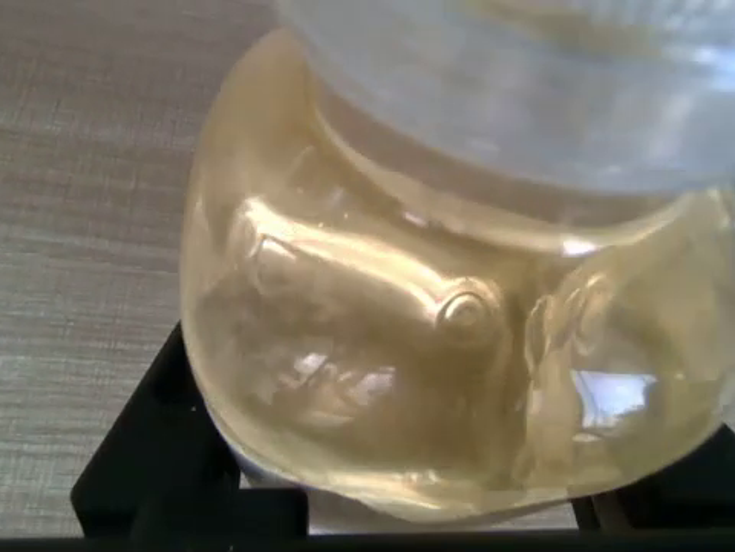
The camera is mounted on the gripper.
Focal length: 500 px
1. Depth of the point at column 11, row 166 from the viewer, in meters?
The depth at the point at column 11, row 166 is 0.191 metres.
2. Along the viewing direction, how far away is the point at column 156, row 48, in meters?
From where the picture was taken, the point at column 156, row 48 is about 0.236 metres away.
3. What is the depth value of the point at column 0, row 275, in meters?
The point at column 0, row 275 is at a depth of 0.173 metres.
